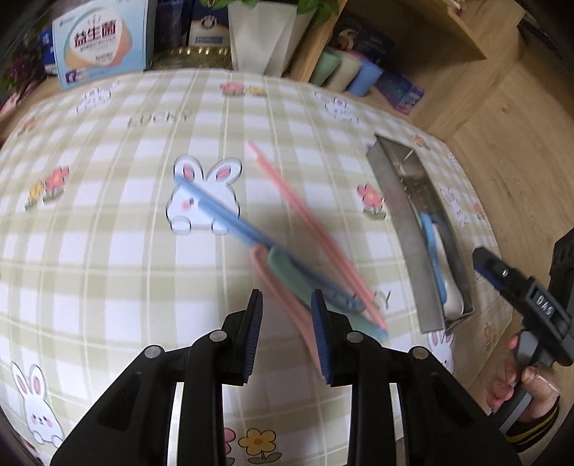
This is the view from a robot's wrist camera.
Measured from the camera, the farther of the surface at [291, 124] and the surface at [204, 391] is the surface at [291, 124].
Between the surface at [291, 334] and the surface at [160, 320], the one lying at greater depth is the surface at [291, 334].
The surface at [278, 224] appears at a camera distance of 213 millimetres.
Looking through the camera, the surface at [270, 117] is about 287 millimetres away.
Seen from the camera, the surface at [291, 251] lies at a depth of 204 millimetres.
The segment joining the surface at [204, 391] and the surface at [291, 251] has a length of 160 millimetres.
